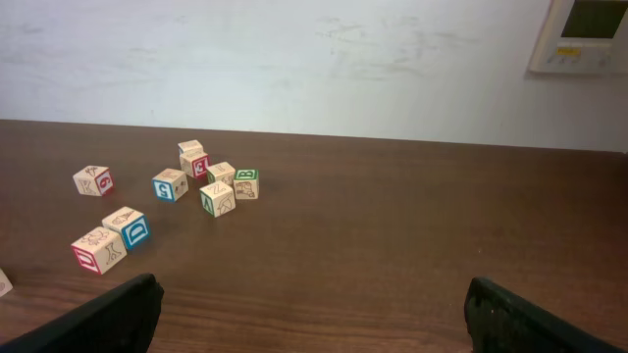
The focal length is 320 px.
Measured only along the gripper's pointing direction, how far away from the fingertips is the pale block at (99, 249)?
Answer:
17.0 centimeters
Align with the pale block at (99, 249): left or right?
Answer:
Left
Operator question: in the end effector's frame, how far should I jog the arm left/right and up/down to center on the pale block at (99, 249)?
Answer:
20.2 centimeters to the left, 11.7 centimeters down
